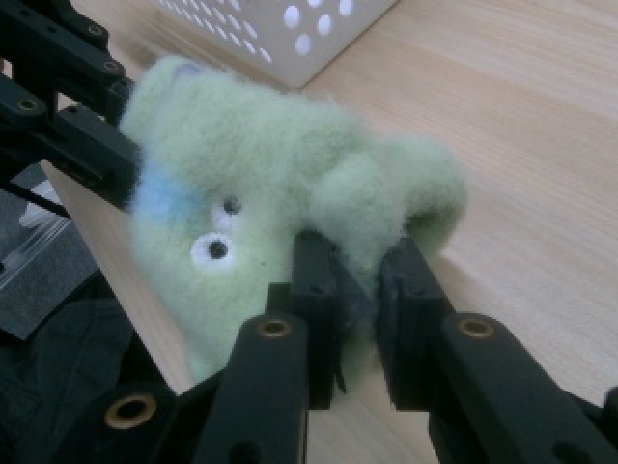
Pixel <82, 406> sits 261 millimetres from the camera.
Relative to the camera, pixel <477, 269> sits at a depth of 146 millimetres.
The depth of pixel <43, 399> is 273 millimetres.
Looking through the camera, pixel <51, 370> is about 285 millimetres away.
Along the camera's viewing axis, pixel <383, 347> is 84 millimetres out.
The range from the camera to pixel <165, 122> is 99 millimetres.
Pixel <537, 171> sits 155 millimetres from the camera.
A straight line from pixel <477, 269> to pixel <51, 370> would be 284 millimetres long.
